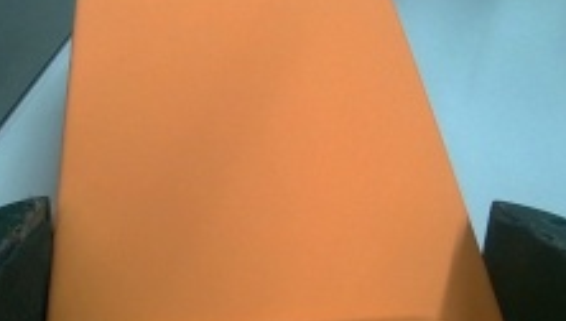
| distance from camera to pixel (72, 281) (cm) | 8 |
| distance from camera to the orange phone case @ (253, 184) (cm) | 9 |
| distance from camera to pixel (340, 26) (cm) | 11 |
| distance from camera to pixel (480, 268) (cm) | 9 |
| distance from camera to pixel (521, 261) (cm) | 8 |
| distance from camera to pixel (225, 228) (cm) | 8 |
